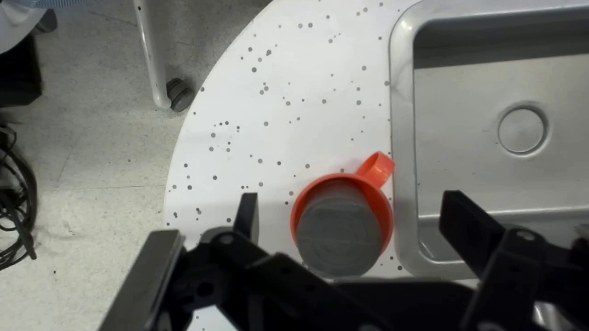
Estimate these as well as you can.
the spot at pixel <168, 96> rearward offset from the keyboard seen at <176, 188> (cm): No keyboard in view
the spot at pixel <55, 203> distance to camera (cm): 83
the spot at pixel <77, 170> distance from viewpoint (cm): 82
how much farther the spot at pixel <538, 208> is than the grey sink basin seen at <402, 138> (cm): 7
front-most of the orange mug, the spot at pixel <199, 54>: orange mug
